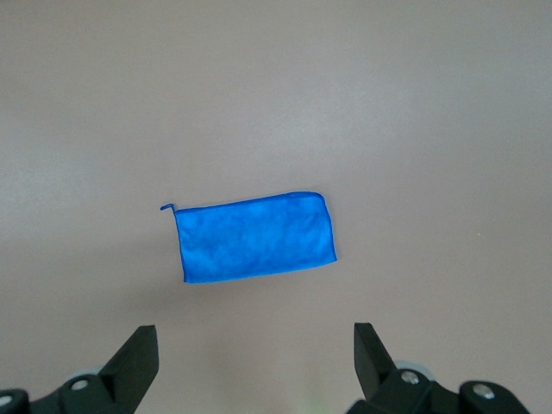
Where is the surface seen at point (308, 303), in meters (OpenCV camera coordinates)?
(0.059, 0.186, 0.656)

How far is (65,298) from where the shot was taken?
64.8 centimetres

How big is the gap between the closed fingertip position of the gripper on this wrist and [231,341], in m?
0.546

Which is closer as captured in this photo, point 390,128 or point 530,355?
point 390,128

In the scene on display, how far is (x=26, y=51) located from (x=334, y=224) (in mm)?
645

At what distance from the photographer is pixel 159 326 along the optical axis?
2.156ft

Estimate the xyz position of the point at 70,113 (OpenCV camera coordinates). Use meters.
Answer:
(-0.383, -0.175, 0.610)

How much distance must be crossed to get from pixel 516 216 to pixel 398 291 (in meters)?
0.270

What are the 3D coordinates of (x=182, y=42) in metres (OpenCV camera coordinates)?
(-0.173, -0.299, 0.599)

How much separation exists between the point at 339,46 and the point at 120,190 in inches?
19.11

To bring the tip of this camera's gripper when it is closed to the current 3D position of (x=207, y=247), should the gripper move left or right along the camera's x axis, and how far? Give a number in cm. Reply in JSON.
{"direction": "left", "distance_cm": 12.4}

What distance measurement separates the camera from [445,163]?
628 mm

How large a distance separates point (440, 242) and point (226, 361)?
0.484 m

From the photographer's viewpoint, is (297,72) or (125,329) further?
(125,329)

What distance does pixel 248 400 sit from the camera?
2.220ft

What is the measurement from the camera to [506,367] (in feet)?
2.218

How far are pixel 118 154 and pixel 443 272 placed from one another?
0.664 meters

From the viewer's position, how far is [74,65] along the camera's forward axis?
601 mm

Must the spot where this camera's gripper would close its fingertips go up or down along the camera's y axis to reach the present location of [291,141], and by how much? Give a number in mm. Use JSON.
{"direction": "up", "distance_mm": 183}

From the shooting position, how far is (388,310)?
0.659 metres

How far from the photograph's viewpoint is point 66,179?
624mm

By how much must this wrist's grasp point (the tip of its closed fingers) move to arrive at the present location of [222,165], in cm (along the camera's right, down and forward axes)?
(-9.4, -14.1, 46.1)

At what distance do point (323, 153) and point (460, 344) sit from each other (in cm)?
47.6

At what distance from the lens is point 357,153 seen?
62.5 centimetres
